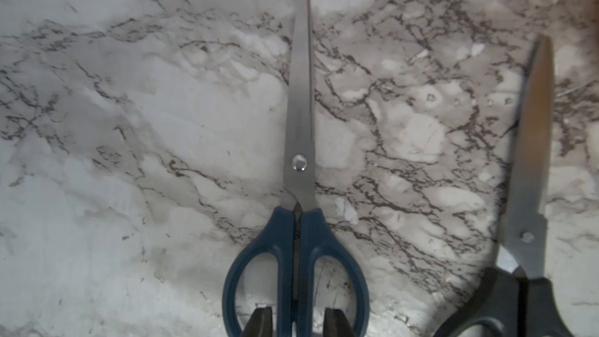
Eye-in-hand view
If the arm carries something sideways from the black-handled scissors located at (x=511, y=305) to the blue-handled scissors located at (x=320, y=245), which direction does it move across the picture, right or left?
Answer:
left
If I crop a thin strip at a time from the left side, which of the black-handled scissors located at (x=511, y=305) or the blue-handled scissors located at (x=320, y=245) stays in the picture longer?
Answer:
the black-handled scissors
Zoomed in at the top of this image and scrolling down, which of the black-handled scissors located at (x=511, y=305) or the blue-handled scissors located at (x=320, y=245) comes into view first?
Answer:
the blue-handled scissors
